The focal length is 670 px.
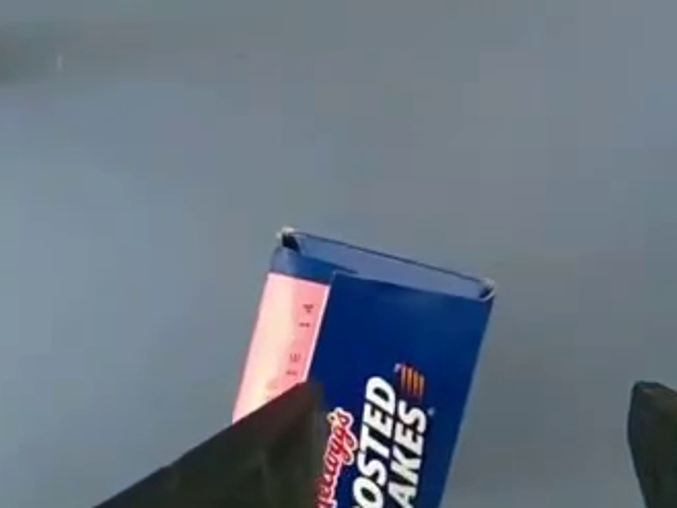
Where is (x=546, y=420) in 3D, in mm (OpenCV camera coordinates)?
(75, 60, 231)

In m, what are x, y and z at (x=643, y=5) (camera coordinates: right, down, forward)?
(0.115, -0.095, 0.245)

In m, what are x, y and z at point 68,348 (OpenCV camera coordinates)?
(-0.095, 0.034, 0.248)

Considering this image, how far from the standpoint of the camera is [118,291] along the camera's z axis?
249mm

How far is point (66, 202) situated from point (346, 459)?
182 millimetres

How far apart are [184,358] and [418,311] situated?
0.497 feet

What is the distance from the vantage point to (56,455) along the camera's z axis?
244 mm

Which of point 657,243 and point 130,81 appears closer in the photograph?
point 657,243

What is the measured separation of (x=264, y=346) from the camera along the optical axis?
0.377 ft

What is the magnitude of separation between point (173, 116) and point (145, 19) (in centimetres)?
3.8

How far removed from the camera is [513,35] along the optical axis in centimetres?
24.8

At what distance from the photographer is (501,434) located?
0.760ft

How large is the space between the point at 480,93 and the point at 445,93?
0.043ft

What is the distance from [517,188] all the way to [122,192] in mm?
144

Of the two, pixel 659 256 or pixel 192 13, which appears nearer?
pixel 659 256

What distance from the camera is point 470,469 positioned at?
0.758ft

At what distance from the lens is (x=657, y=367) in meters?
0.229

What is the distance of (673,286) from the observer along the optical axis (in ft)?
0.762

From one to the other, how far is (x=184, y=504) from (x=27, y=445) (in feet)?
0.677

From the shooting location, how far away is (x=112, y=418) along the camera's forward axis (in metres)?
0.244
